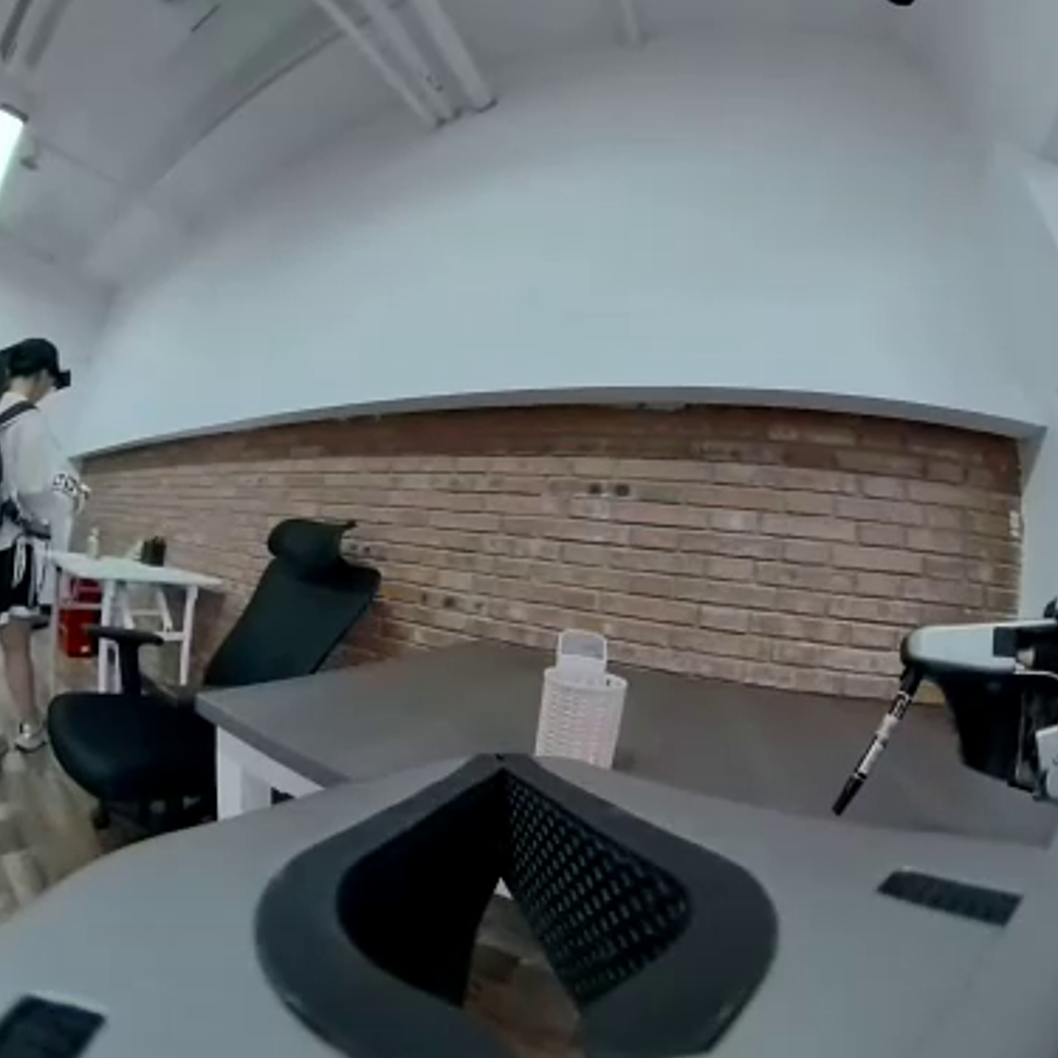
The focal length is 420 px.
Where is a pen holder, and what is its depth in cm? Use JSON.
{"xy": [582, 709], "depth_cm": 40.0}
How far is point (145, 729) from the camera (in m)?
0.788
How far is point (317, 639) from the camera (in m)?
1.143
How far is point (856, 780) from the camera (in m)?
0.220
